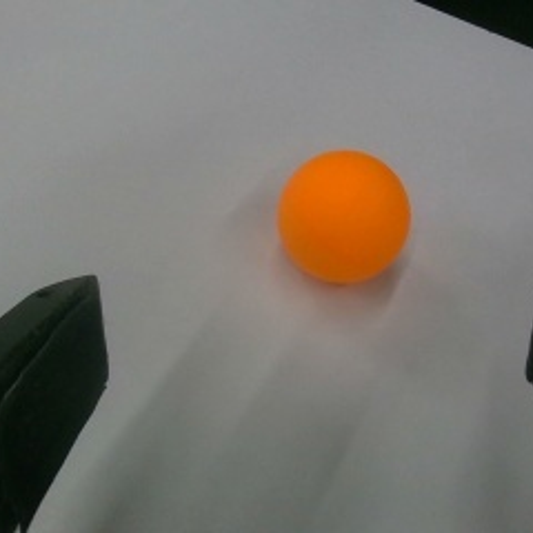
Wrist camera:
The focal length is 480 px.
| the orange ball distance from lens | 5 inches |
